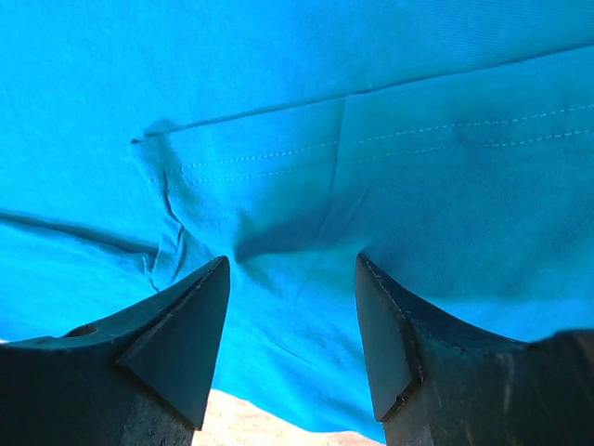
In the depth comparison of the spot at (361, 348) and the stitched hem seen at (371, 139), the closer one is the stitched hem seen at (371, 139).
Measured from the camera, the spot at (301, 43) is 0.110 m away.
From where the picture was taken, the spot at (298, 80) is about 0.116 m away.
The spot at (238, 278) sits 0.166 m from the camera.
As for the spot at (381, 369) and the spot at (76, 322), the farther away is the spot at (76, 322).
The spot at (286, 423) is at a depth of 0.235 m.
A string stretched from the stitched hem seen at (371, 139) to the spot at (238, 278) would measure 0.087 m.
